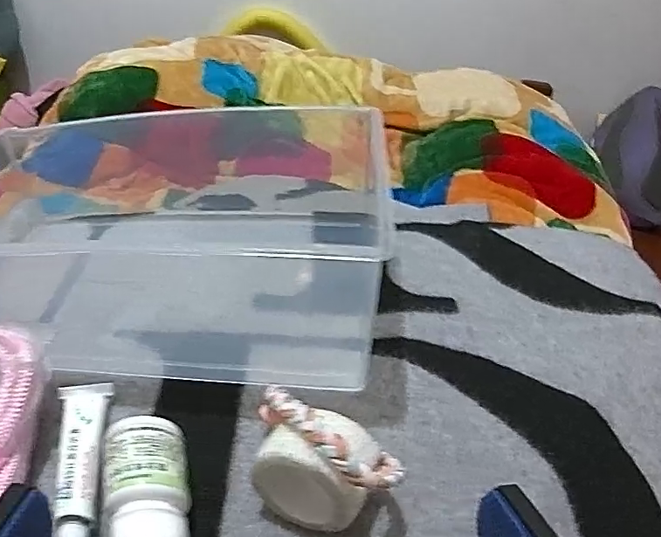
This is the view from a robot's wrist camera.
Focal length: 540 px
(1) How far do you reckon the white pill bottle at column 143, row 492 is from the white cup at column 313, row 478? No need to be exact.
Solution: Around 2 inches
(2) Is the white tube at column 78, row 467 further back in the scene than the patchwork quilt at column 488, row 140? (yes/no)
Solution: No
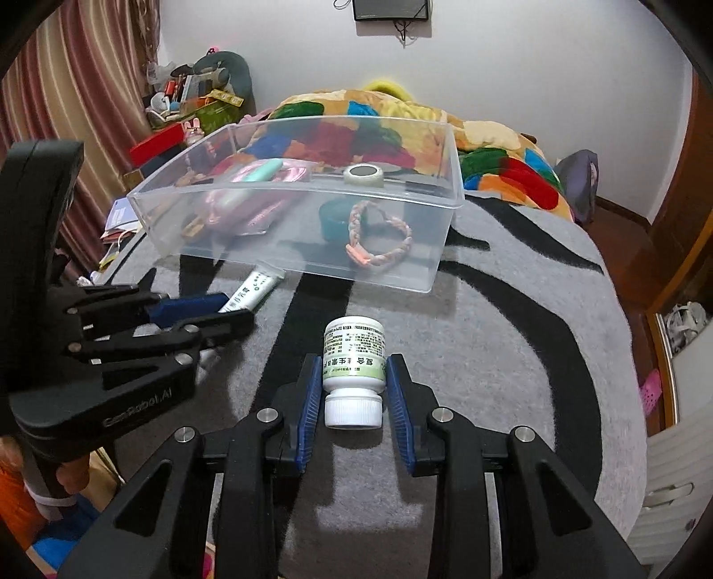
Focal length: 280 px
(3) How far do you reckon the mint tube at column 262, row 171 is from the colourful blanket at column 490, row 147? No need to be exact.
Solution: Around 25 inches
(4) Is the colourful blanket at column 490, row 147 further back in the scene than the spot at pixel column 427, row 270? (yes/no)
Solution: Yes
